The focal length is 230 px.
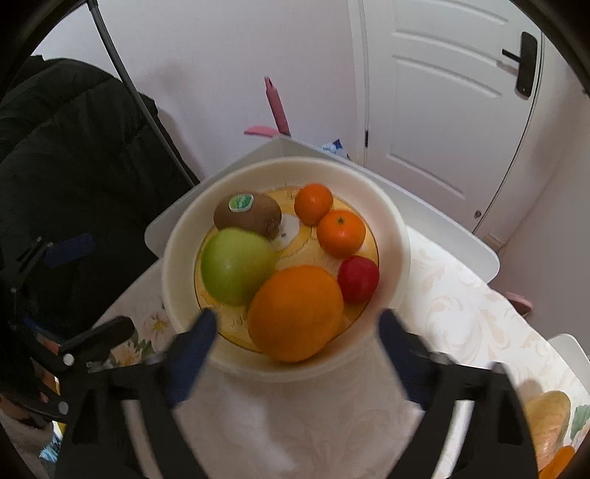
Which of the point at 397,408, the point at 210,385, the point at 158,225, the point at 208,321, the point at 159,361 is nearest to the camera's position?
the point at 159,361

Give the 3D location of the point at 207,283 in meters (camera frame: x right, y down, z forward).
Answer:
(-0.059, 0.022, 0.141)

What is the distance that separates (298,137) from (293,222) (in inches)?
30.89

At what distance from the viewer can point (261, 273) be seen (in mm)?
146

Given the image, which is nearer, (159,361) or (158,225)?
(159,361)

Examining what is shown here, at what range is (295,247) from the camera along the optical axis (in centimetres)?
18.8

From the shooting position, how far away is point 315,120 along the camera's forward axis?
33.44 inches

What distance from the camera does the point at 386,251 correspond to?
159 millimetres

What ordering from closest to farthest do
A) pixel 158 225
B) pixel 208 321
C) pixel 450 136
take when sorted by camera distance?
1. pixel 208 321
2. pixel 158 225
3. pixel 450 136

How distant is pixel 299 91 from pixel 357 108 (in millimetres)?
411

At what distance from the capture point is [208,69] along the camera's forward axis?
17.95 inches

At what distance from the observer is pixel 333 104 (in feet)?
2.79

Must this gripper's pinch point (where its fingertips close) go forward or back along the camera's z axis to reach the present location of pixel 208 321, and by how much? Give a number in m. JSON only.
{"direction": "back", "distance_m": 0.041}

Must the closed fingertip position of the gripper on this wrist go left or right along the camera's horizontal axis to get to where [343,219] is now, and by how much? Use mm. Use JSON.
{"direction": "right", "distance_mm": 34}

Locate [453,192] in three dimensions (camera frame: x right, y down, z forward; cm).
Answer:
(77.3, -28.6, 88.0)

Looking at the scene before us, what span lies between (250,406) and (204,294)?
9.6 centimetres

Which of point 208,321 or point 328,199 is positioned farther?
point 328,199

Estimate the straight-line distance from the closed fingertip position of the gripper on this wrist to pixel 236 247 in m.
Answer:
0.06

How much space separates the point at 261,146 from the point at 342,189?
10.8 centimetres

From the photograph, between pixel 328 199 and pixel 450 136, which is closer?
pixel 328 199

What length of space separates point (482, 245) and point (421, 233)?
5.9cm

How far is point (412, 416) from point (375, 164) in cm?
129.3

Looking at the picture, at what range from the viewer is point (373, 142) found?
3.508 ft

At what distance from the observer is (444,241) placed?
159mm

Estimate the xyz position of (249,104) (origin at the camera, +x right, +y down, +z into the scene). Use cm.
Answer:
(-15.4, -48.6, 62.4)

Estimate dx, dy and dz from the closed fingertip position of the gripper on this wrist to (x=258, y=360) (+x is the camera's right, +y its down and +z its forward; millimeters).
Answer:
(-25, 35, 2)

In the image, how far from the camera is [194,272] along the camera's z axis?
0.18 m
